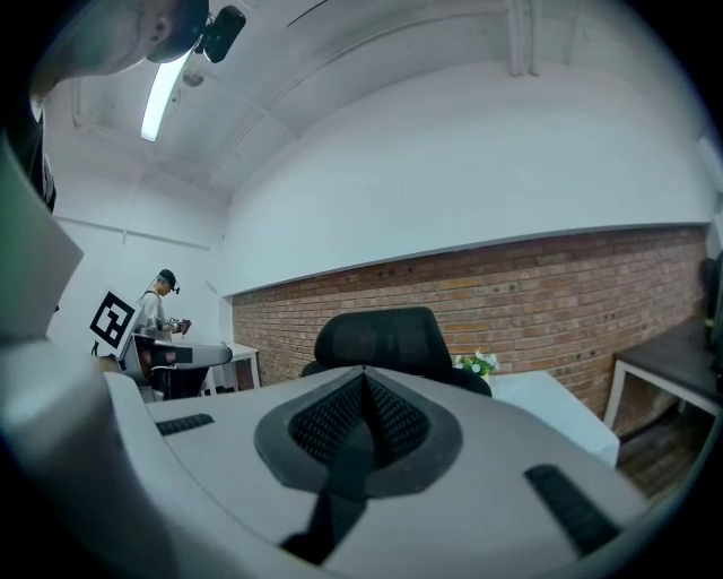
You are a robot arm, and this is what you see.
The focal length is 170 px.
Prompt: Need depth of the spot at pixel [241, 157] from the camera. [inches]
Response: The spot at pixel [241, 157] sits about 64.6 in away.

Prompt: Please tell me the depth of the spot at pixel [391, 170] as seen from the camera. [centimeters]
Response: 90.2 cm from the camera.

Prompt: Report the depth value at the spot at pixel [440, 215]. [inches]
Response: It's about 30.0 in away.

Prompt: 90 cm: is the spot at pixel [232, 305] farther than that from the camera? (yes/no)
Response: yes

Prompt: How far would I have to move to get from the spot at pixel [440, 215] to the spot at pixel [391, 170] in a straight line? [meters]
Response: Roughly 0.428 m in a straight line.

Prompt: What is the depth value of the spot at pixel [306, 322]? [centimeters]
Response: 131.7 cm.

